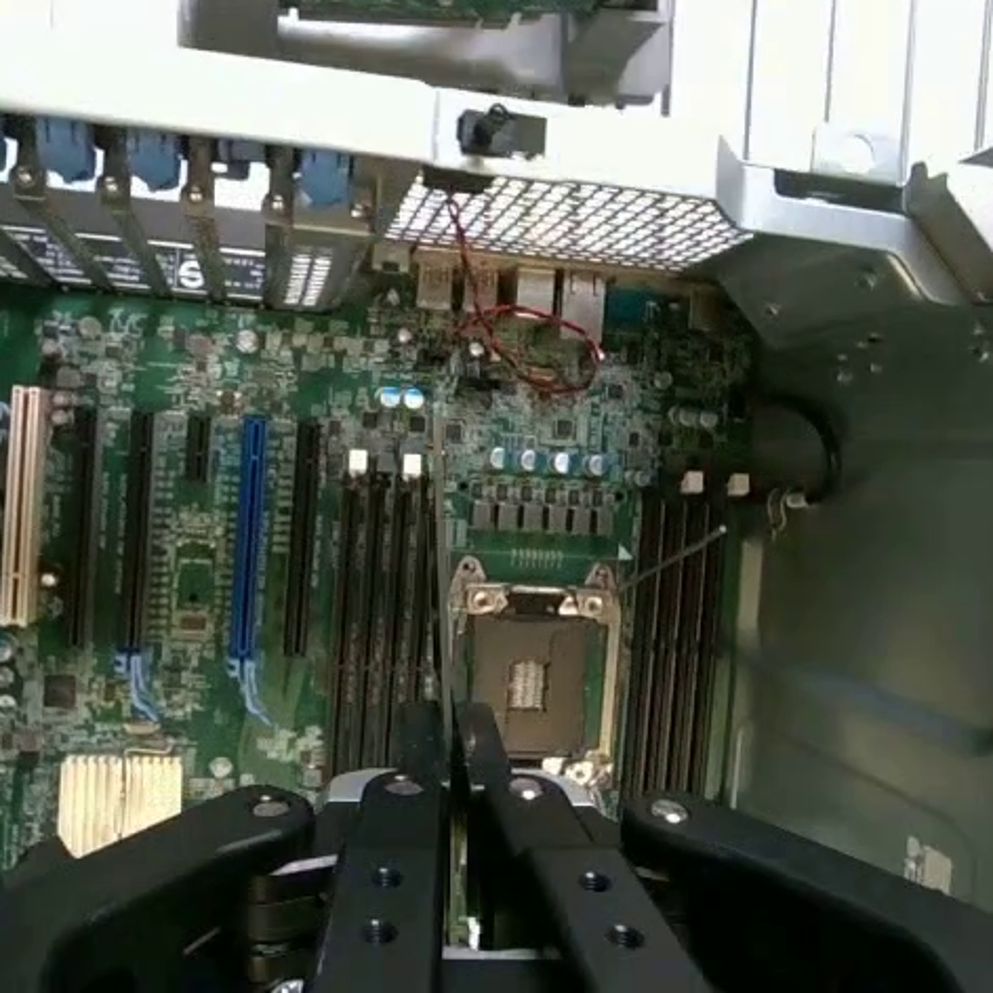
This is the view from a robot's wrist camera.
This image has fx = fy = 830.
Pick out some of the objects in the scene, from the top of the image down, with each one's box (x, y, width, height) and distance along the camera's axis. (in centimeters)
blue plastic clip: [36, 118, 61, 65], 19.1 cm
blue plastic clip: [126, 130, 55, 59], 19.4 cm
blue plastic clip: [299, 149, 54, 59], 20.1 cm
black PCIe slot: [65, 406, 38, 242], 30.4 cm
black PCIe slot: [118, 412, 40, 238], 30.8 cm
black RAM slot: [183, 414, 29, 70], 31.0 cm
blue PCIe slot: [227, 417, 42, 305], 31.6 cm
black RAM slot: [284, 421, 38, 235], 32.1 cm
black PCIe slot: [351, 473, 36, 295], 32.9 cm
black RAM slot: [328, 480, 36, 296], 32.7 cm

